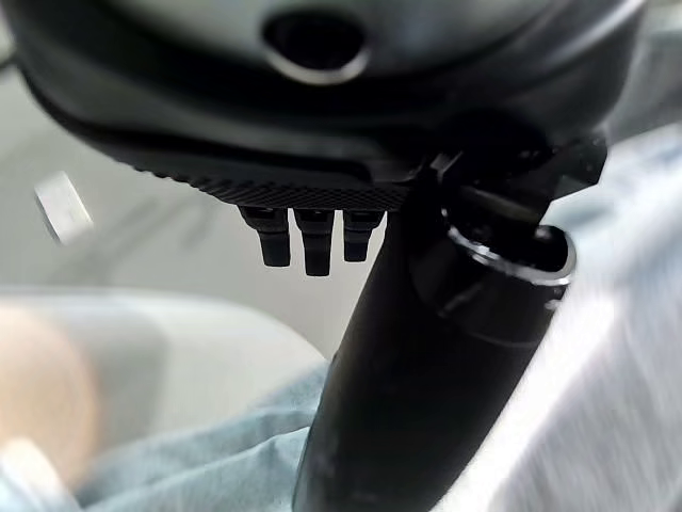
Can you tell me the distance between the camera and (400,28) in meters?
0.043

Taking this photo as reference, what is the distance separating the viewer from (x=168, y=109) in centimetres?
5.0

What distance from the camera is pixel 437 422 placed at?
80 millimetres

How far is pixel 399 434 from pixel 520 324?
4.3 cm

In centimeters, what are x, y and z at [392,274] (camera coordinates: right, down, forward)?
(0.8, 0.1, 7.4)

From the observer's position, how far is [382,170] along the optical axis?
0.062 meters

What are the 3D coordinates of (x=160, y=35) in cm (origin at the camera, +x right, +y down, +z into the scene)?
(-2.6, -3.1, 4.2)

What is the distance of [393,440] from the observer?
86mm

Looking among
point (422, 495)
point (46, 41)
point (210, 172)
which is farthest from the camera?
point (422, 495)

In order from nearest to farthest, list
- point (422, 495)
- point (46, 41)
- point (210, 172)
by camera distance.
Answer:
point (46, 41) → point (210, 172) → point (422, 495)

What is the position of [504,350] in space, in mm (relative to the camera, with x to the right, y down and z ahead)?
(31, 17, 69)

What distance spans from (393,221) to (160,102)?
0.048m

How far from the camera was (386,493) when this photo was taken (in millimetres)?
96

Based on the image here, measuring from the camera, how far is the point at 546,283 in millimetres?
61

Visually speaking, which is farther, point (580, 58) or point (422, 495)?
point (422, 495)

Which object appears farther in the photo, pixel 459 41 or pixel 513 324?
pixel 513 324

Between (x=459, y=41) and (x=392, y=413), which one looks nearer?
(x=459, y=41)

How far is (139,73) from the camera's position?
0.045 metres

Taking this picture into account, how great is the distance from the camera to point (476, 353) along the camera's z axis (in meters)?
0.070

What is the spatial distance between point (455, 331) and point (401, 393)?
23mm

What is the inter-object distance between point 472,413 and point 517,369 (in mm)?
16

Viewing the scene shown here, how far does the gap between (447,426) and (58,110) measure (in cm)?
10.0

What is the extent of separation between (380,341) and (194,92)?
0.061m
